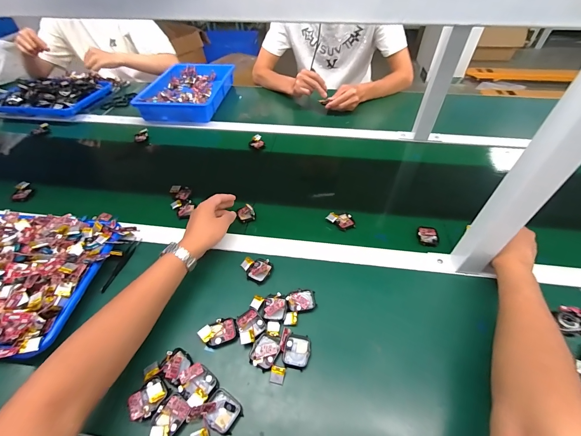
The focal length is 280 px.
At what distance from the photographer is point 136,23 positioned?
1.01 m

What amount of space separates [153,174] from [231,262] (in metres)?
1.04

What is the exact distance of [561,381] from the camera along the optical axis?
272mm

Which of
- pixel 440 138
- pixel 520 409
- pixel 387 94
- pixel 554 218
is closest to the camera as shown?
pixel 520 409

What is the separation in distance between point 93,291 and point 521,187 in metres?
0.66

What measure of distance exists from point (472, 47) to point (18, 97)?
8.883 feet

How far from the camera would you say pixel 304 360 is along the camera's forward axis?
0.39 metres

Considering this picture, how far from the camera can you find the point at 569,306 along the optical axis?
439mm

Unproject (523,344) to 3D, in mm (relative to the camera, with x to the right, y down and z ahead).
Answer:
(269, 146, 318)

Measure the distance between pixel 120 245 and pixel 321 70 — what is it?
92.1 cm

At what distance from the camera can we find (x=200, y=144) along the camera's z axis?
808mm

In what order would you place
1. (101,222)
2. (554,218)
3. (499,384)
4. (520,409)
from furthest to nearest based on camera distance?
(554,218) > (101,222) > (499,384) > (520,409)

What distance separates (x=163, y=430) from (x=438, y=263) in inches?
19.18

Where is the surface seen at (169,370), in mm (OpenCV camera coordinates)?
(-167, 211, 381)

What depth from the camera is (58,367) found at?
0.997ft

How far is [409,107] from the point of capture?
0.97m

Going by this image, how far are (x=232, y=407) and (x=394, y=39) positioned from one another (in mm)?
1092

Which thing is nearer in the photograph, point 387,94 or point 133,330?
point 133,330

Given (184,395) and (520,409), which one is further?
(184,395)

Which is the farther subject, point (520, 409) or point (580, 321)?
point (580, 321)

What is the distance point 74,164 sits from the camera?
3.983ft

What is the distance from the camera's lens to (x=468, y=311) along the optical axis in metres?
0.43

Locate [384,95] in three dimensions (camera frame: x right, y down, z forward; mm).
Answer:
(327, -427, 960)
